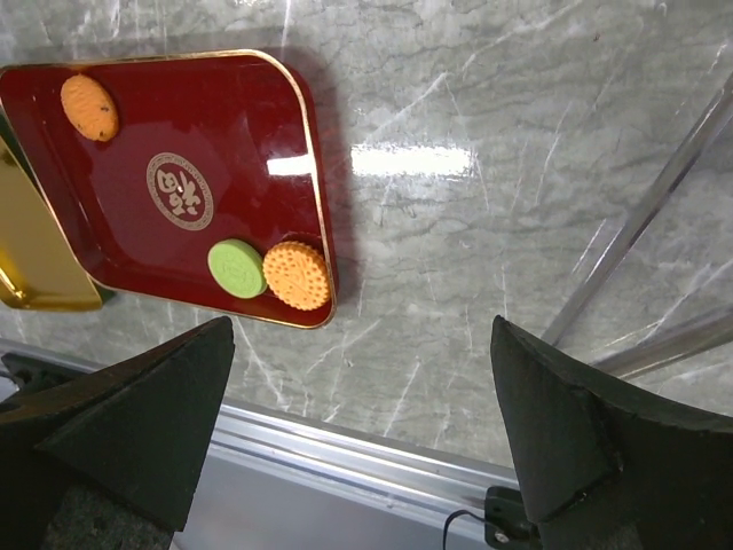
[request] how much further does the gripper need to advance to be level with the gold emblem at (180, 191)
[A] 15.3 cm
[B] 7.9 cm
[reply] [A] 15.3 cm
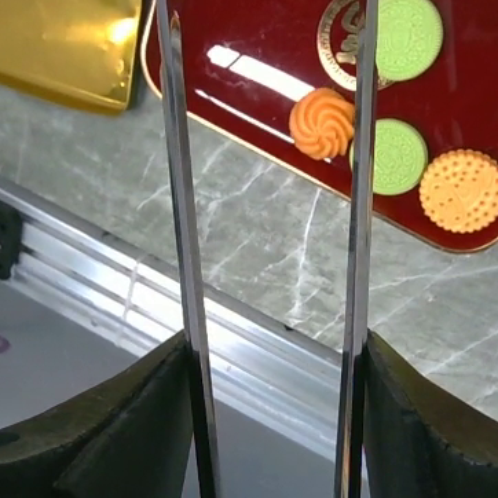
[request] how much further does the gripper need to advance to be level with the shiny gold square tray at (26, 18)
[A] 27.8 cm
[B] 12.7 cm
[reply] [A] 27.8 cm
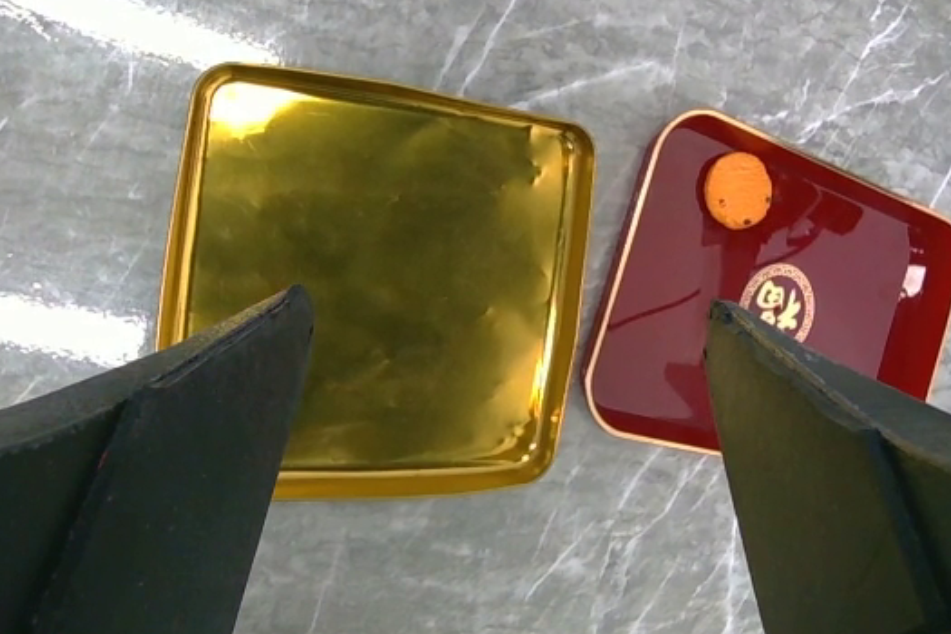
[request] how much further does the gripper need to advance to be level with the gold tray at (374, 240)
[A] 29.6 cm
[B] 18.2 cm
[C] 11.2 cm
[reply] [C] 11.2 cm
